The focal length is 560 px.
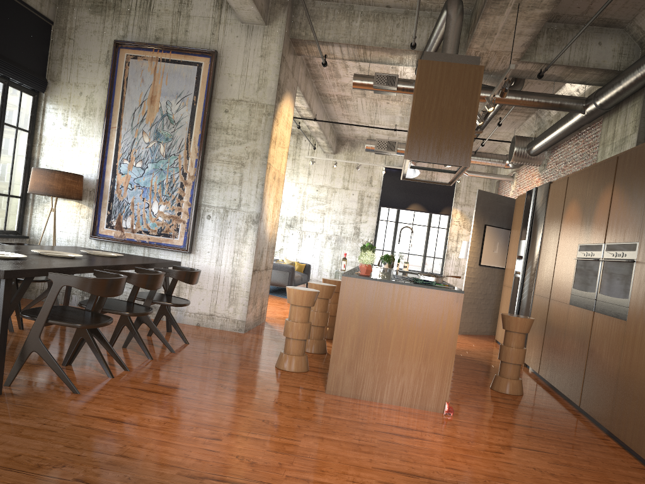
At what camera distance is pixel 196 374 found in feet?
19.1

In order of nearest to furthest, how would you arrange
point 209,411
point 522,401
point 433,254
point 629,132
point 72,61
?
point 209,411
point 522,401
point 629,132
point 72,61
point 433,254

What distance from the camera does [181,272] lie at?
6644 millimetres

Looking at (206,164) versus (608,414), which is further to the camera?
(206,164)

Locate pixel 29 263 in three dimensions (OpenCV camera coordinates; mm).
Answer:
(-2613, 33, 4986)

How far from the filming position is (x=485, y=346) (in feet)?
35.4

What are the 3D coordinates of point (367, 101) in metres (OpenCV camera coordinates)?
(1.14, -4.04, 14.19)

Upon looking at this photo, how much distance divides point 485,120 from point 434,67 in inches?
319

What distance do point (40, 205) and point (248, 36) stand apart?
4.25 meters

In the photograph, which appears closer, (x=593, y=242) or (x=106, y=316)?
(x=106, y=316)

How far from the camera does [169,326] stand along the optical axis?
786cm

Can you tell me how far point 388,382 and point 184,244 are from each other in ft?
14.1

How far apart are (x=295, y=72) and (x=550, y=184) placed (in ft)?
15.3

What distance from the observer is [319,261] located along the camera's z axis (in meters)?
19.7

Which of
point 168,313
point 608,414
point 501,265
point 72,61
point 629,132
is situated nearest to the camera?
point 608,414

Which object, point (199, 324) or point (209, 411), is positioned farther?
point (199, 324)

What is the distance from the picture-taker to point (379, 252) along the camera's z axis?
19.5 metres

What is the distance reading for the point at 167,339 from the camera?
289 inches

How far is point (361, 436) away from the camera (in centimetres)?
463

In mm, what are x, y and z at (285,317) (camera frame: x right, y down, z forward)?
(-716, 1125, 10848)

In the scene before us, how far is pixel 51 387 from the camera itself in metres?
4.77

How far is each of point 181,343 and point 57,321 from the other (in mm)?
2621

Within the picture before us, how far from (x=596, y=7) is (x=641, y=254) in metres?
4.13
